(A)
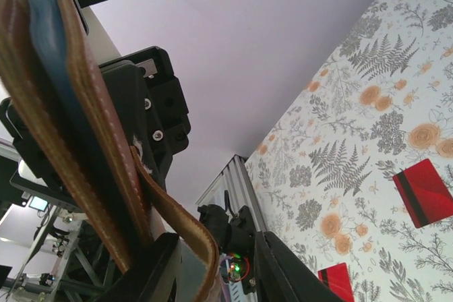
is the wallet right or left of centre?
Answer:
left
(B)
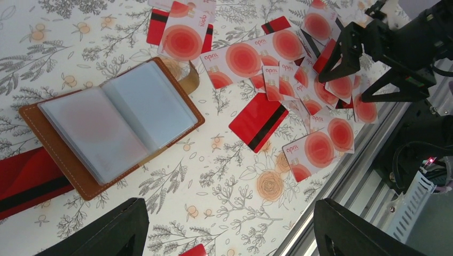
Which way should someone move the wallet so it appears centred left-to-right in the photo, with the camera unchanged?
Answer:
right
